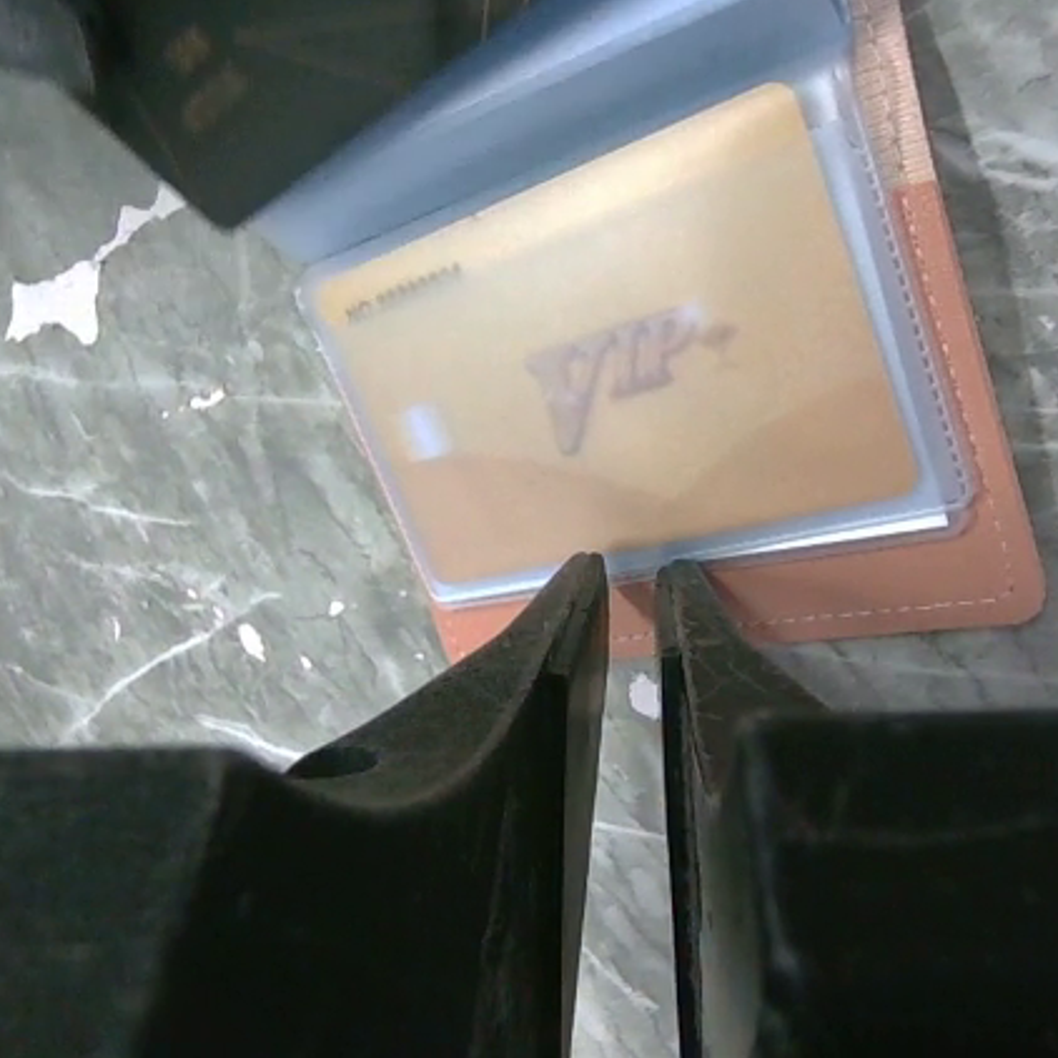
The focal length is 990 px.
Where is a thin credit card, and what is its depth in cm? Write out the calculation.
Position in the image: (628, 359)
Edge pixels: (545, 185), (697, 540)
Size in the image = sqrt((697 - 545)^2 + (540 - 185)^2) = 386 px
True size: about 5.4 cm
Distance = focal length * true size / size in the image = 990 * 5.4 / 386 = 13.8 cm
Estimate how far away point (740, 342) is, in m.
0.130
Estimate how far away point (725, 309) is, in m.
0.129
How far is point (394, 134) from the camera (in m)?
0.137
